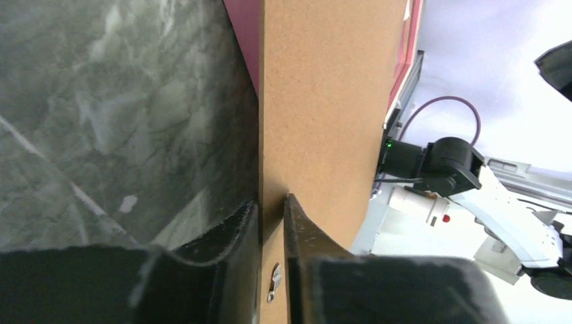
[request] Give the depth of the spot at (75, 88) relative to the camera. Tell me briefly.
[reply] The spot at (75, 88) sits about 87mm away.
[request] Give the depth of the spot at (146, 181) relative to the camera. Tell me briefly.
[reply] The spot at (146, 181) sits about 118mm away.
[request] Give the depth of the spot at (481, 146) relative to the camera. Tell me briefly.
[reply] The spot at (481, 146) sits about 745mm away.
[request] Give the depth of the spot at (402, 231) relative to the camera. Tell me briefly.
[reply] The spot at (402, 231) sits about 1531mm away.
[request] Give the depth of the spot at (222, 130) relative to the camera. Tell me briefly.
[reply] The spot at (222, 130) sits about 150mm away.
[request] Give the depth of the spot at (33, 186) relative to the camera. Tell me briefly.
[reply] The spot at (33, 186) sits about 85mm away.
[request] How far away does the spot at (266, 88) sit from the point where this was shot? Tell me briefly.
[reply] 114mm or so.
